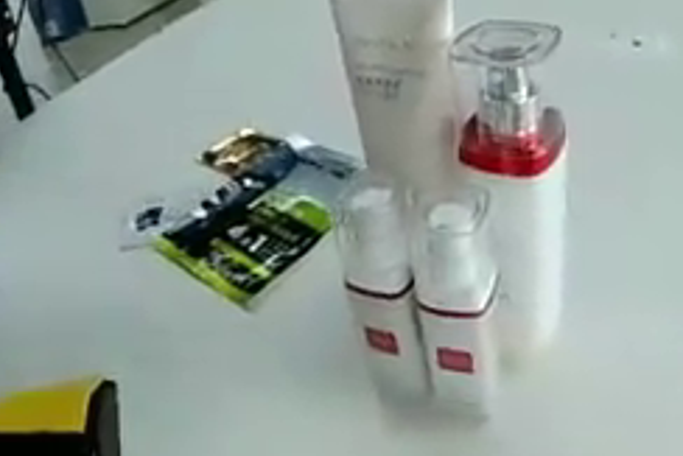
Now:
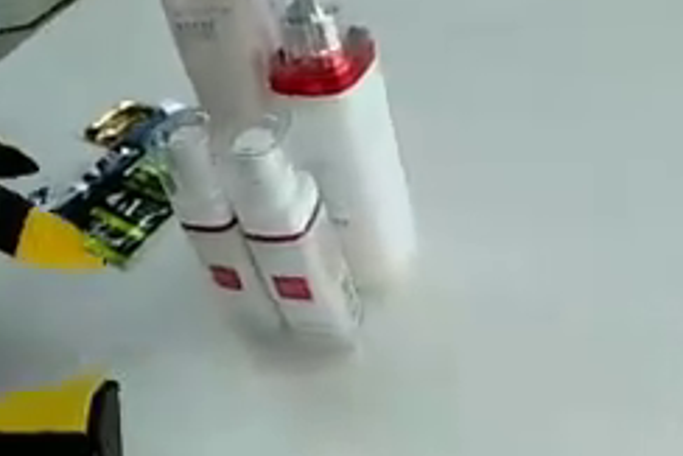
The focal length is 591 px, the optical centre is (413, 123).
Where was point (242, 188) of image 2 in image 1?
[425, 261]
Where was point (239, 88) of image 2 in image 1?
[421, 153]
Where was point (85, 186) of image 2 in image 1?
[203, 213]
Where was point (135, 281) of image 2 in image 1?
[263, 324]
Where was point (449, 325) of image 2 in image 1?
[587, 403]
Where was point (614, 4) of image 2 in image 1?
out of view
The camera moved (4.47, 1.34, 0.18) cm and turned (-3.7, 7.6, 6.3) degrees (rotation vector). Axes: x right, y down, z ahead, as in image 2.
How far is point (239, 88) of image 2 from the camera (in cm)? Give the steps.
In image 1: (421, 153)
Lens distortion: small
With the camera's turn undone = (421, 153) rotated by (3.7, -7.6, -6.3) degrees = (344, 118)
Disparity in x = 344 - 239 = 105 px
Pixels from centre = 344 - 413 = -69 px
Depth = (focal length * move right - pixels from centre * move ahead) / disparity = (591 * 4.47 - (-69) * 0.18) / 105 = (2641.77 - (-12.42)) / 105 = 2654.19 / 105 = 25.3 cm
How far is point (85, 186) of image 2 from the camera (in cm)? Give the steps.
In image 1: (203, 213)
Lens distortion: too large to triangulate
Depth by eye ≈ 40.2 cm
